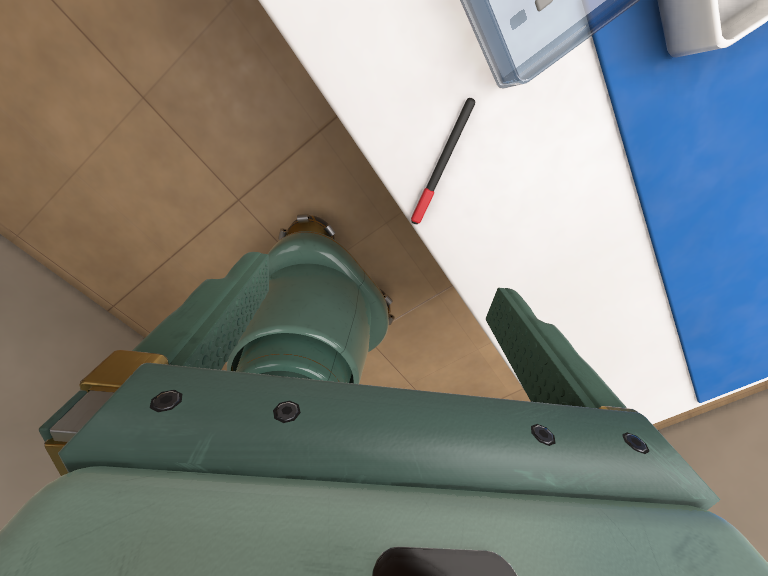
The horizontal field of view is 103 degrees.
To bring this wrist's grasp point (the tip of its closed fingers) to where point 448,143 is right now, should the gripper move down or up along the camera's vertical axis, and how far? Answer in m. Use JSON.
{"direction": "up", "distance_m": 0.149}

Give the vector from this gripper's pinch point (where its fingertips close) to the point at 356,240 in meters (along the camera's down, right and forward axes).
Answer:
(-0.174, -0.101, 0.975)

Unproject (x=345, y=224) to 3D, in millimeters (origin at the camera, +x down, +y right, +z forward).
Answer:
(-226, -137, 1097)

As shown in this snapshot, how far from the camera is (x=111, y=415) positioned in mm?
50

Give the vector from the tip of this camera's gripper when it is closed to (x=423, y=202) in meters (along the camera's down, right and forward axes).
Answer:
(-0.095, 0.044, 0.190)

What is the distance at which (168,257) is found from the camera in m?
1.139

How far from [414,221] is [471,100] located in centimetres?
12.9

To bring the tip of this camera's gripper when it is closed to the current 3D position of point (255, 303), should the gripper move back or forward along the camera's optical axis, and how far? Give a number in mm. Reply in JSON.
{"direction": "back", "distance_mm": 22}

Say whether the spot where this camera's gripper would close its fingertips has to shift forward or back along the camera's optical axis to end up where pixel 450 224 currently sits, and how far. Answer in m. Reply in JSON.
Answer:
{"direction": "forward", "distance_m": 0.212}

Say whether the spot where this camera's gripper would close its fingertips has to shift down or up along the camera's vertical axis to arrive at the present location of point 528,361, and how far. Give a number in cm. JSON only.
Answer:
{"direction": "down", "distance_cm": 2.8}

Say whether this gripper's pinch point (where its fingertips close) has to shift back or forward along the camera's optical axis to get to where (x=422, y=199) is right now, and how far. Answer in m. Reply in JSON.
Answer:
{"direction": "forward", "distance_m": 0.189}

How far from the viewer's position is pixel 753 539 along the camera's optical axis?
127.2 centimetres

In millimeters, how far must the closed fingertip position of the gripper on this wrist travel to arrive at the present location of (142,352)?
99

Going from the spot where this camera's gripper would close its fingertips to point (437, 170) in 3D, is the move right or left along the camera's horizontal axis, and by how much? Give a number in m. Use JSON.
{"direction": "right", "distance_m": 0.057}

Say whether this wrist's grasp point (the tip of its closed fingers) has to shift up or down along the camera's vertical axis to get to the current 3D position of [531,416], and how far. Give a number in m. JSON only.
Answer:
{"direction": "down", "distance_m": 0.027}

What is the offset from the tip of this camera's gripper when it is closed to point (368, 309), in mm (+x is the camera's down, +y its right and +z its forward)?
(64, -47, 774)

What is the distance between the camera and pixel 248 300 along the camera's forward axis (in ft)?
0.392

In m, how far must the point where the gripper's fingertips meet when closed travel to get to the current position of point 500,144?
0.260
